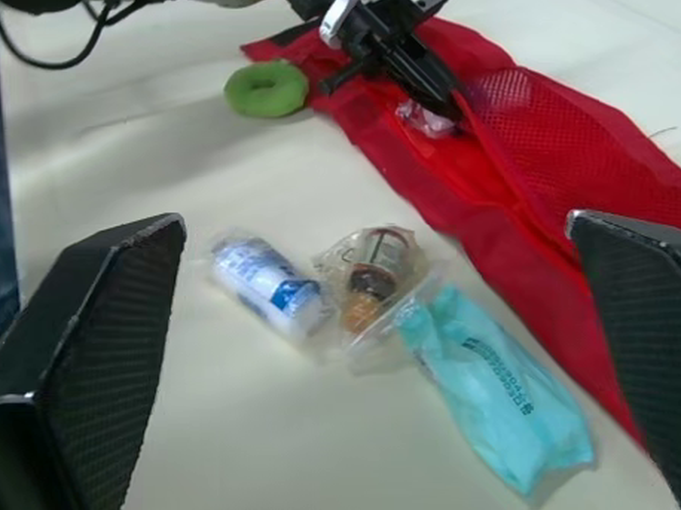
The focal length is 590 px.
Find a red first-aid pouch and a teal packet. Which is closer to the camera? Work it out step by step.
Red first-aid pouch: pixel (540, 152), depth: about 38.7 cm
Teal packet: pixel (516, 415), depth: about 25.5 cm
Compare the depths: 25.5 < 38.7
Answer: teal packet
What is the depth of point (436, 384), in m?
0.278
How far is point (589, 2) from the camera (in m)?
0.575
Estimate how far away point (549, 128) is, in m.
0.398
